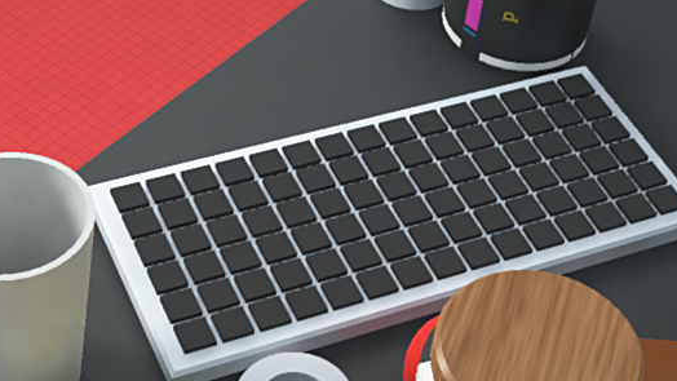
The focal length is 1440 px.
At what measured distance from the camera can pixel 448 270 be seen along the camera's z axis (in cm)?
71.7

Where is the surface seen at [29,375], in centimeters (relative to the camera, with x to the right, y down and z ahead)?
(-13.4, 8.0, 62.6)

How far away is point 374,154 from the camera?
77.0 cm

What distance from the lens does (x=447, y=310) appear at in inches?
20.75

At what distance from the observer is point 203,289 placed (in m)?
0.695

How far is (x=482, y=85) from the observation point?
843mm

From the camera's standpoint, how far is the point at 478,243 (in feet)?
2.400

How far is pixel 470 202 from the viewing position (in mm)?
752

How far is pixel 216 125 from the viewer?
2.624 ft

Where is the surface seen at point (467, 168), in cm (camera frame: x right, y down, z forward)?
(6.8, -1.2, 76.9)

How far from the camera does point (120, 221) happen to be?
2.379 ft

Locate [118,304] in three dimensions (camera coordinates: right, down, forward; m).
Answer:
(-0.108, 0.056, 0.706)
